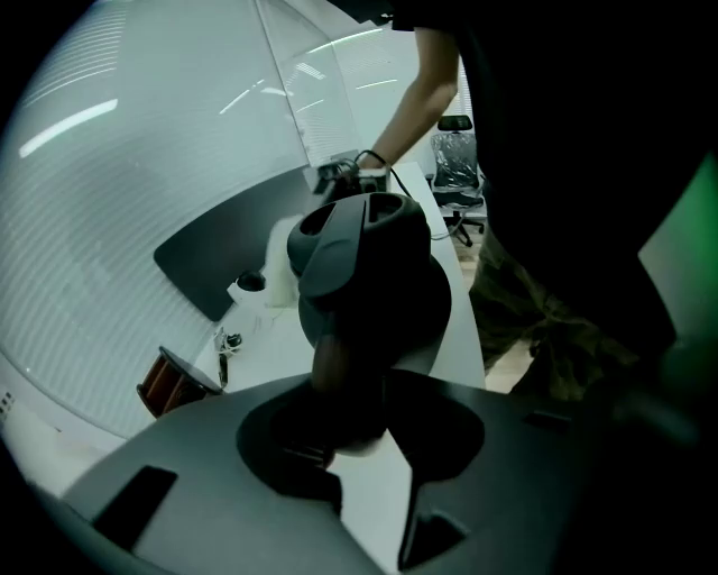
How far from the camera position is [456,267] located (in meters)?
0.343

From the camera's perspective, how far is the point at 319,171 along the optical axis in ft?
0.766

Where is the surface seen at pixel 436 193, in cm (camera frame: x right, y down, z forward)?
(75.9, -91.9, 144.7)

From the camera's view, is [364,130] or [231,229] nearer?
[231,229]

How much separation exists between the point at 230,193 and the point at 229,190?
0.039 feet

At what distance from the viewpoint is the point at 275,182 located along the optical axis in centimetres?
55.6

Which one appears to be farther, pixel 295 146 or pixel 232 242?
pixel 295 146

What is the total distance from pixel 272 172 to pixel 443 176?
5.319 feet

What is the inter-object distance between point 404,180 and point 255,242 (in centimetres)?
97.4

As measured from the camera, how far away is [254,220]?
0.486 m

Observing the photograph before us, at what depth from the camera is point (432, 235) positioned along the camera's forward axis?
0.453m

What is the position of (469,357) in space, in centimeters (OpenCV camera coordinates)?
(15.9, 10.1, 20.9)

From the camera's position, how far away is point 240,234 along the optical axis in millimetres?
442

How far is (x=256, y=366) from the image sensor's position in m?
0.279

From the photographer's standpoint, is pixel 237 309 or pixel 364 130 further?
pixel 364 130

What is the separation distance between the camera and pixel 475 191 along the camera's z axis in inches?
54.19

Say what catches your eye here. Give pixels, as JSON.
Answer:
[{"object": "black kettle", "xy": [365, 263]}]

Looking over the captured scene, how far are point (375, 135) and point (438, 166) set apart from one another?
2.403 feet
